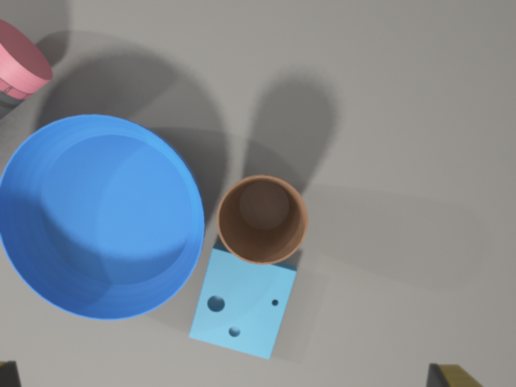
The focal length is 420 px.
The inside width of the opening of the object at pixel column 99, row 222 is 140 mm.
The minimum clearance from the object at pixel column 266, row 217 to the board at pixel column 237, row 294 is 17 mm.
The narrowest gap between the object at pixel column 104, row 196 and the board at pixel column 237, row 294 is 10 mm.
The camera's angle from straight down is 11 degrees.
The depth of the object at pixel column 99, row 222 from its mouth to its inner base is 30 mm.
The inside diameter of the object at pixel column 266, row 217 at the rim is 54 mm.
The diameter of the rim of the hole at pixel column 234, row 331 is 9 mm.
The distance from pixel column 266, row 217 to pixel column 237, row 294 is 62 mm.
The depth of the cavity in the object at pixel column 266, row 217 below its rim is 46 mm.
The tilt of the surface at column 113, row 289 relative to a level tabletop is 46 degrees.
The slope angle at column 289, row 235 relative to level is 78 degrees.
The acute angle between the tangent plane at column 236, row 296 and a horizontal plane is 0 degrees.
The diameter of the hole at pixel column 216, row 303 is 13 mm.
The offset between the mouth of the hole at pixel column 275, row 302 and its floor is 8 mm.
